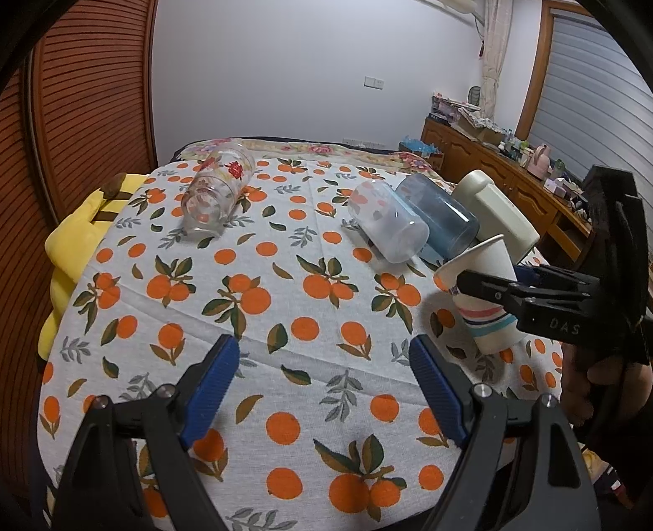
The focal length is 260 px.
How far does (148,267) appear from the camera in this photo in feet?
0.643

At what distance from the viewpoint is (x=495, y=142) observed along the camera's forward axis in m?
1.450

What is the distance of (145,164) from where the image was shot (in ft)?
2.910

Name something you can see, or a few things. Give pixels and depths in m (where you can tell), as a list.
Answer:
- orange-print tablecloth (261, 301): 0.197 m
- clear flowered glass (218, 195)
- wooden cabinet (495, 168): 1.344 m
- frosted plastic cup (389, 226): 0.238 m
- blue tumbler (439, 218): 0.258 m
- yellow cushion (74, 243)

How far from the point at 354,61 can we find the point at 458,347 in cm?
217.3

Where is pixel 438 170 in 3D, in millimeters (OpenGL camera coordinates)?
(917, 781, -1866)

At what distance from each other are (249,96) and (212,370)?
2134mm

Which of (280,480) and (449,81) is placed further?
(449,81)

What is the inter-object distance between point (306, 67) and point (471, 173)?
1906mm

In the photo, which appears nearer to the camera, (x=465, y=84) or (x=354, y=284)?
(x=354, y=284)

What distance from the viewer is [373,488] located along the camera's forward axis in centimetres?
10.8

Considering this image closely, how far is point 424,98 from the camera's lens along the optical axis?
184.2 cm

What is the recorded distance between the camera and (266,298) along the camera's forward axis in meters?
0.201

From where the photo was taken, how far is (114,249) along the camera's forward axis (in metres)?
0.200

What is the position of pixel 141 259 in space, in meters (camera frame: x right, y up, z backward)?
(-0.178, 0.007, -0.200)

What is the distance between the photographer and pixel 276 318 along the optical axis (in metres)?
0.189

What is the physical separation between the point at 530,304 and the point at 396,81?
90.72 inches

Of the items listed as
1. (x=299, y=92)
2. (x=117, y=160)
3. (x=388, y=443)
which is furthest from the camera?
(x=299, y=92)
